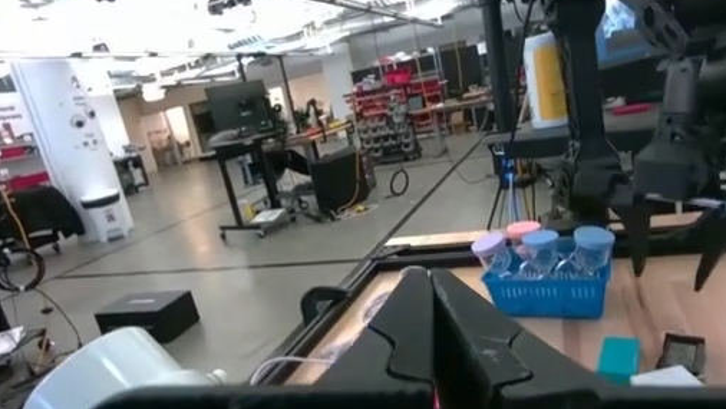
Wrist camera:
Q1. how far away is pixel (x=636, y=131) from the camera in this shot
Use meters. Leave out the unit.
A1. 0.91

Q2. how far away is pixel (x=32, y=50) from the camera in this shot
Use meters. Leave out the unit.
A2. 4.79

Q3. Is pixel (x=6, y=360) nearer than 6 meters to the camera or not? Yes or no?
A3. yes

